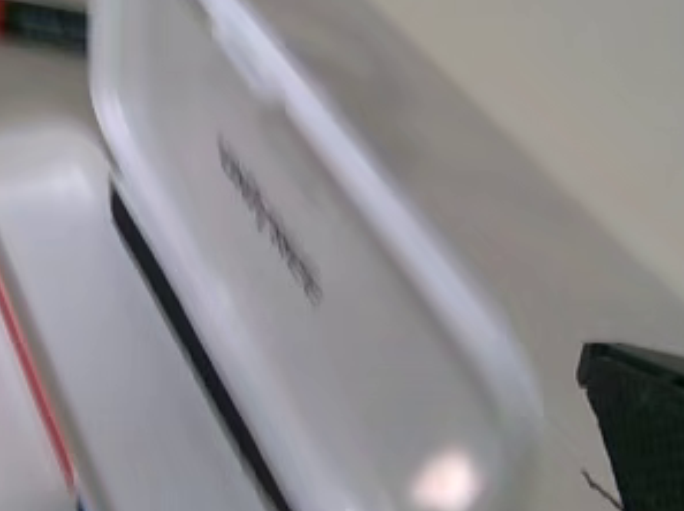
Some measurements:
1. Depth of the point at (90, 452) from the viewer?
~22.2 cm.
2. What's the range from the camera to the point at (325, 422)?
~21.3 cm.
3. If I drew a straight line from the point at (263, 380) to the point at (289, 309), how long would it be?
~2.9 cm.
4. hey which is further back, the point at (505, 118) or the point at (263, 380)
The point at (505, 118).
5. How far is it from the point at (164, 383) over to the point at (325, 422)?
~5.3 cm.
6. Estimate the distance from the camera to the point at (289, 309).
~21.7 cm.
